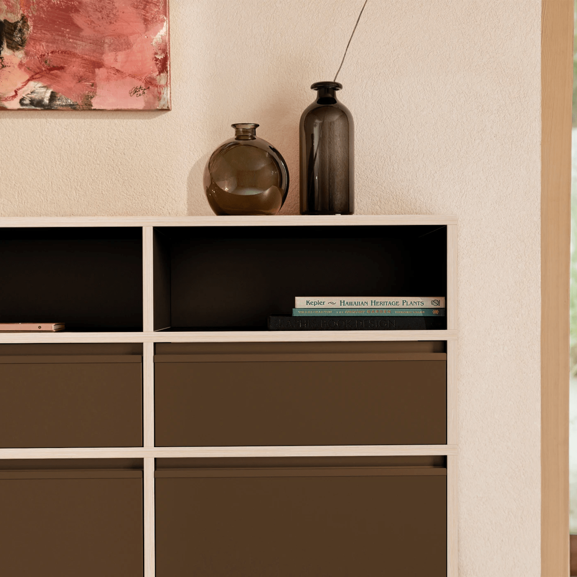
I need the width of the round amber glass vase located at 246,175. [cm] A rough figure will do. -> 14cm or so.
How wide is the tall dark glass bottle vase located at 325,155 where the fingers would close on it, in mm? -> Looks like 93mm.
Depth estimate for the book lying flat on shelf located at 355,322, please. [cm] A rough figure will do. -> Roughly 93cm.
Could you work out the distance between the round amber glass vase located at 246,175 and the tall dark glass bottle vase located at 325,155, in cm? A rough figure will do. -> I'd say 15cm.
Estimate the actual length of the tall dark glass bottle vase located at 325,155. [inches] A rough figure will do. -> It's 9in long.
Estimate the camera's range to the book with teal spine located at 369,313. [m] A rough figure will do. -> 0.94m.
